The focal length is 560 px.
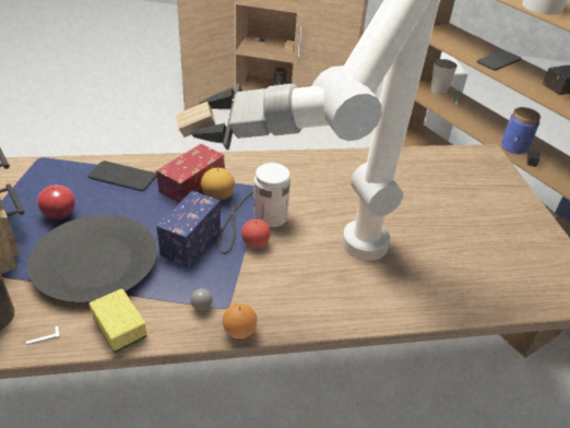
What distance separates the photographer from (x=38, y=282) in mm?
1028

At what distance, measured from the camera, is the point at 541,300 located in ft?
3.58

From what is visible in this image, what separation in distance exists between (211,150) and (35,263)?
1.494 feet

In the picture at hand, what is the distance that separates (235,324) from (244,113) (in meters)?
0.36

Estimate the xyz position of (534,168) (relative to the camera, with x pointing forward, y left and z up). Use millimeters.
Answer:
(1579, -716, 130)

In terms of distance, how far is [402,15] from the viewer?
775 millimetres

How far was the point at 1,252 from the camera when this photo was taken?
103.9 centimetres

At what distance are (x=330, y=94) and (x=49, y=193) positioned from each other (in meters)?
0.68

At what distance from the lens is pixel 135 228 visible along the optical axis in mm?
1154

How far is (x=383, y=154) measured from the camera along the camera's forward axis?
3.281 ft

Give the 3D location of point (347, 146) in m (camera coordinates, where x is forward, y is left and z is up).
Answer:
(2.704, -0.306, 0.327)

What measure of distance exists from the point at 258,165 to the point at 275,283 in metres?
0.39

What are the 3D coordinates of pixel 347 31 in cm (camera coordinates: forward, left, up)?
(262.3, -29.7, 86.4)

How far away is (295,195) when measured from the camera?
51.11 inches

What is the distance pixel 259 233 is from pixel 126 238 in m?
0.27

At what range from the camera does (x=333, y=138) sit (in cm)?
275.6

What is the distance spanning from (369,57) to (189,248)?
1.710 feet

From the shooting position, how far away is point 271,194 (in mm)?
1141
